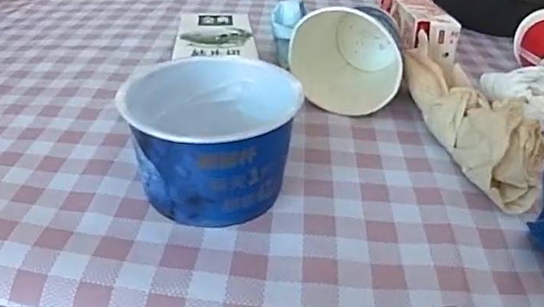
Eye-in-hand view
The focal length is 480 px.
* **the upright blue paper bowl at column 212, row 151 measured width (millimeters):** 65
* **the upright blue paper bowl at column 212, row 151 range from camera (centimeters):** 18.1
